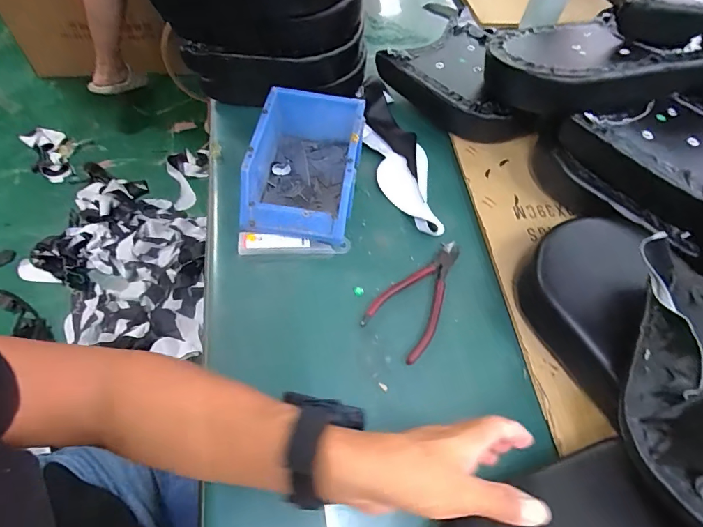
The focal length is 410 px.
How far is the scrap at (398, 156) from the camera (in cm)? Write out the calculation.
Endpoints: (370, 76), (425, 233)
Physical size ≈ 22.5 cm
Apparent size = sqrt((425 - 370)^2 + (233 - 76)^2) = 166 px
Distance from the camera = focal length * physical size / apparent size = 410 * 22.5 / 166 = 55.6 cm
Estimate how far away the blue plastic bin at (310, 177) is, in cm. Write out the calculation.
Endpoints: (312, 92), (287, 237)
Physical size ≈ 17.7 cm
Apparent size = sqrt((312 - 287)^2 + (237 - 92)^2) = 147 px
Distance from the camera = focal length * physical size / apparent size = 410 * 17.7 / 147 = 49.4 cm
